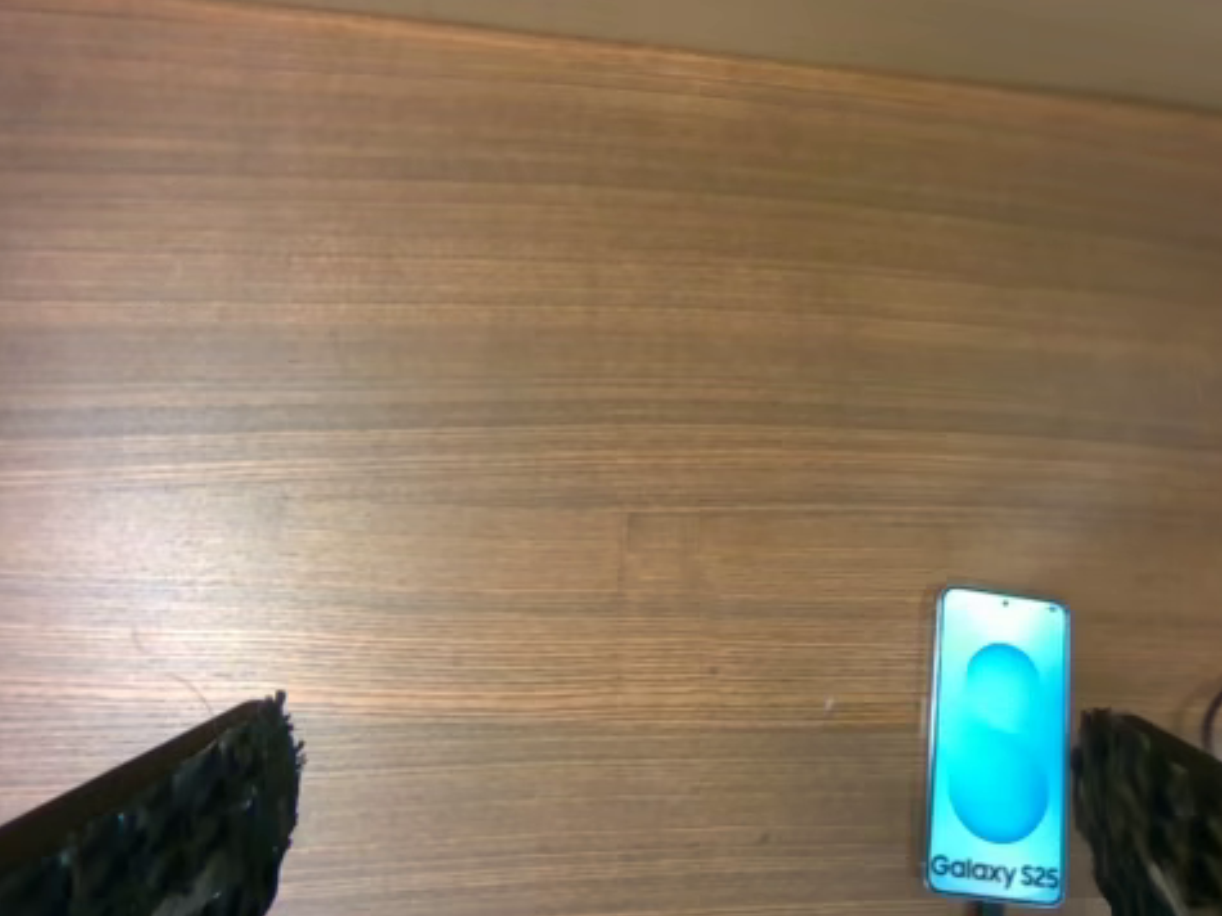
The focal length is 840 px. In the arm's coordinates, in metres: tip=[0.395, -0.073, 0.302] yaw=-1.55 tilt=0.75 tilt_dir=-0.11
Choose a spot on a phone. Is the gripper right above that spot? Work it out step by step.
Phone: pixel (999, 690)
Where the gripper would land: (612, 717)
Error right in the picture ≈ 0.194 m
Error up in the picture ≈ 0.014 m
Picture right, in the arm's axes = (cos(yaw), sin(yaw)) = (cos(-1.55), sin(-1.55)) = (0.021, -1.000)
Picture up, in the arm's axes = (-sin(yaw), cos(yaw)) = (1.000, 0.021)
Move = error right × picture right + error up × picture up = 0.194 × (0.021, -1.000) + 0.014 × (1.000, 0.021) = (0.018, -0.194) m
Target = tip + move = (0.395, -0.073) + (0.018, -0.194) = (0.413, -0.267) m
Distance to move = √(0.018² + (-0.194)²) = 0.195 m
Lined up (within 0.02 m)? 0.195 ≥ 0.02, so no
